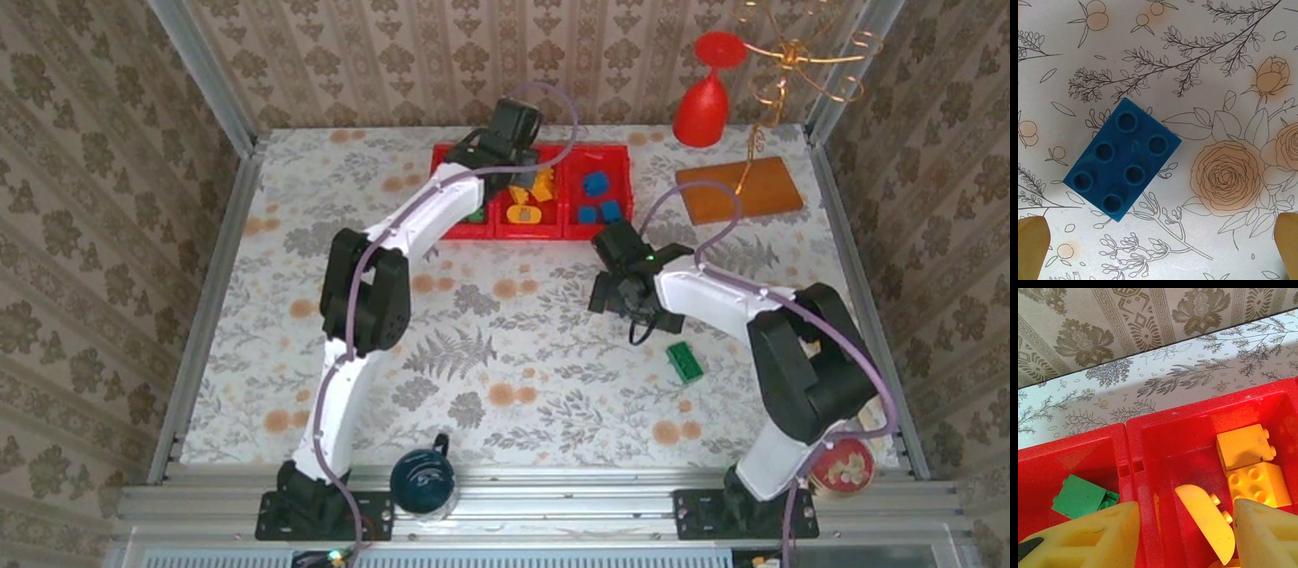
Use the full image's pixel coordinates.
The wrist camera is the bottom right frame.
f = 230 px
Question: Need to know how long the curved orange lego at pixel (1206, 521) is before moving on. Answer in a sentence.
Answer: Based on the photo, the length of the curved orange lego at pixel (1206, 521) is estimated at 0.056 m.

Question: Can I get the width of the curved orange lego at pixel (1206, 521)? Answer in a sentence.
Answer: Width-wise, the curved orange lego at pixel (1206, 521) comes in at 0.019 m.

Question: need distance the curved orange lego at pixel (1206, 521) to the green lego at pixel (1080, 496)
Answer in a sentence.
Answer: In the real scene, the curved orange lego at pixel (1206, 521) and the green lego at pixel (1080, 496) are separated by 0.106 m, point to point.

